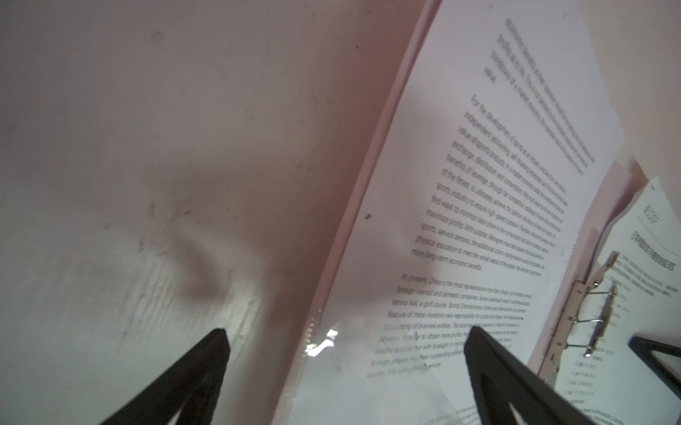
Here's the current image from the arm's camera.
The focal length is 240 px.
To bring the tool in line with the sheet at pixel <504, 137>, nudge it right.
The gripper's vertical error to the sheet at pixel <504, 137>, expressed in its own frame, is 6.4 cm up.
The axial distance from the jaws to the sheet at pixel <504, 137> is 6.1 cm.
